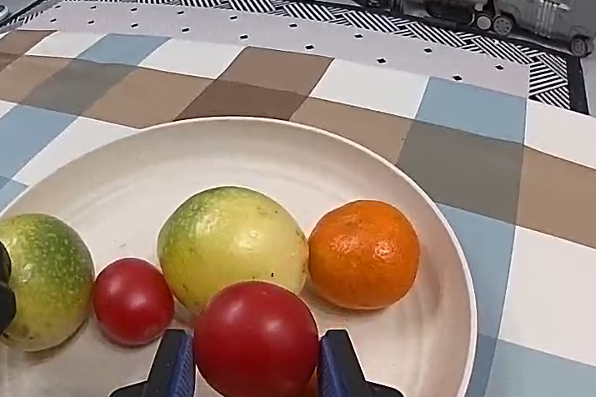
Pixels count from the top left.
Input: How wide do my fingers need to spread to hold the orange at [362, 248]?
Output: 37 millimetres
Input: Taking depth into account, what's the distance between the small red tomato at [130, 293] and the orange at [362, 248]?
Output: 79 millimetres
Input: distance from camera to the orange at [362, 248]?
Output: 165 millimetres
